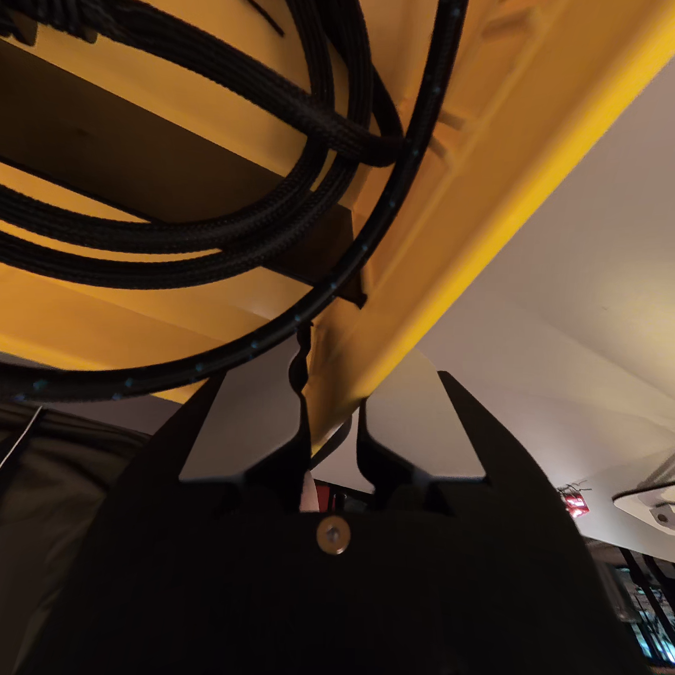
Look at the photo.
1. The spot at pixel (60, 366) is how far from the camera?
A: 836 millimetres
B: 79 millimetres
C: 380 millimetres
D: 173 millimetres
D
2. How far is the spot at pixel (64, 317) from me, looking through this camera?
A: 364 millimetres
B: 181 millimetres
B
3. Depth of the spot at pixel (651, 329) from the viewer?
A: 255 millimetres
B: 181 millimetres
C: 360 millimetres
B
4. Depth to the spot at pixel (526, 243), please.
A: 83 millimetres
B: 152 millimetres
B
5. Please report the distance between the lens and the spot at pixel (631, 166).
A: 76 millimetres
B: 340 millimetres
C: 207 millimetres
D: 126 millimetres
D
